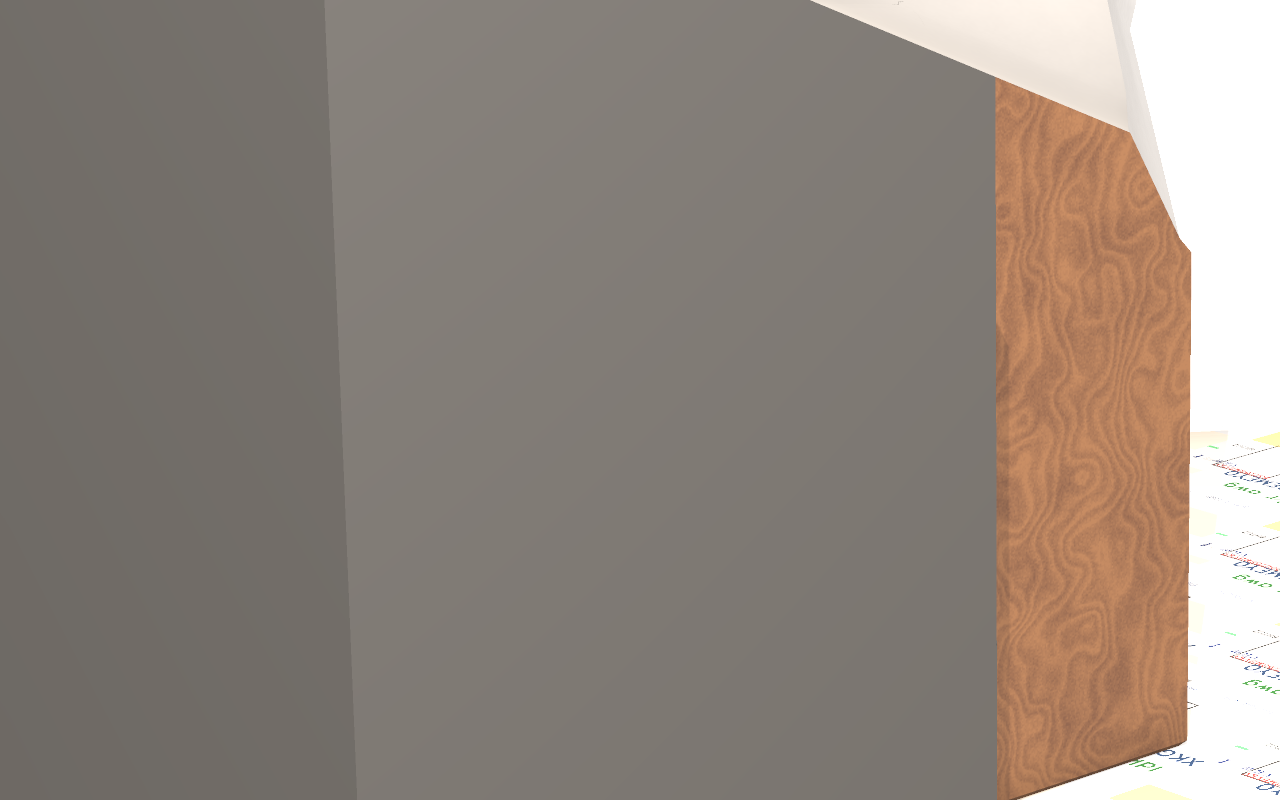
Q1. Camera-to-point (559, 2) range? Measure in metres. Return JSON.
A1. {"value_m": 2.18}

Q2. what depth is point (649, 58) at
Measure in metres. Return JSON.
A2. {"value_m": 2.22}

Q3. Between point (554, 252) and point (1249, 175), which is at greater depth? Return JSON.
A3. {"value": "point (554, 252)"}

Q4. Need the farther of point (1247, 197) and point (348, 155) from the camera. Return JSON.
A4. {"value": "point (348, 155)"}

Q5. distance camera point (814, 411)
Measure in metres. Return JSON.
A5. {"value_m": 2.33}

Q6. What distance separates point (554, 252) from point (348, 155)? Measure in metres. Return JSON.
A6. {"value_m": 0.13}

